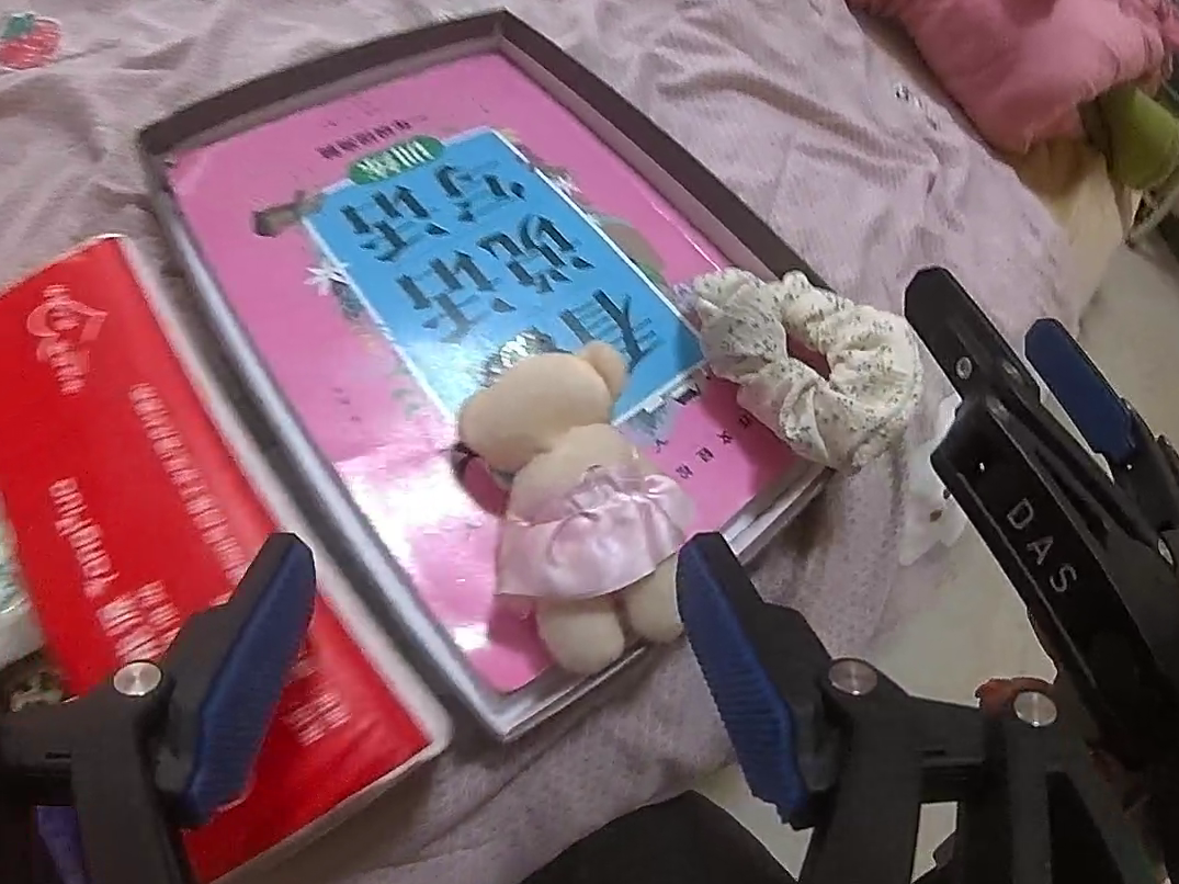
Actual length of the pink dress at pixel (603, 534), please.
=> Around 0.067 meters
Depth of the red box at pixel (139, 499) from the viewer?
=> Around 0.145 meters
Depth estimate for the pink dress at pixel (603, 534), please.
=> Around 0.195 meters
